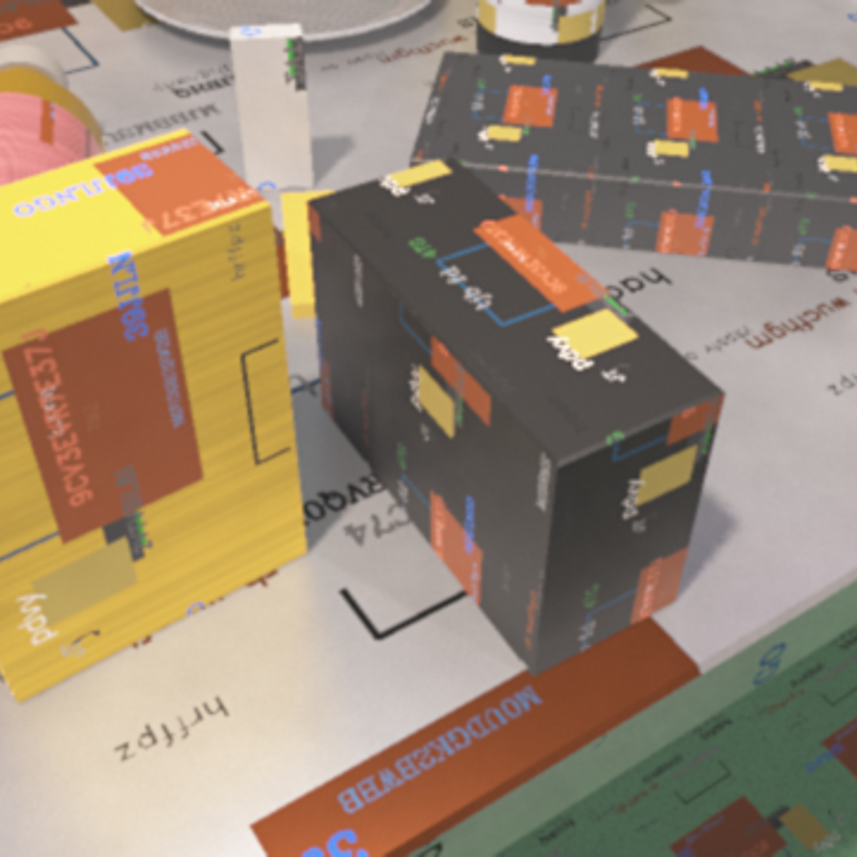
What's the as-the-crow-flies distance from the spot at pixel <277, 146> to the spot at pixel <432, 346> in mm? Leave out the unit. 189
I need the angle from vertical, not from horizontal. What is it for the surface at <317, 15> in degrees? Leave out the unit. 90
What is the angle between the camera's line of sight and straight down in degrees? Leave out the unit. 46
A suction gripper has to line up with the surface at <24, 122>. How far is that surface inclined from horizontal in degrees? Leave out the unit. 18
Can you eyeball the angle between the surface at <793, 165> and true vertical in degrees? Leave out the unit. 90
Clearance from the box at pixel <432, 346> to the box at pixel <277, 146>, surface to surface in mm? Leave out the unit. 110
